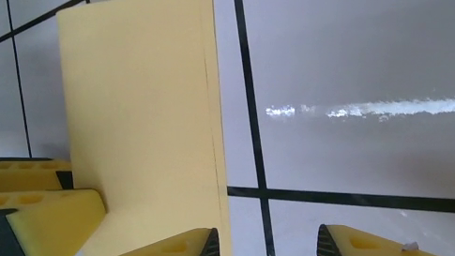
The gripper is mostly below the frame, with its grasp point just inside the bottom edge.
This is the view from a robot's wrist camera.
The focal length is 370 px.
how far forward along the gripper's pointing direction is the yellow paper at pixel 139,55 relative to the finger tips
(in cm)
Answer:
Approx. 9.5 cm.
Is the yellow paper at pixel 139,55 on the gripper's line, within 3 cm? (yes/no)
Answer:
No.
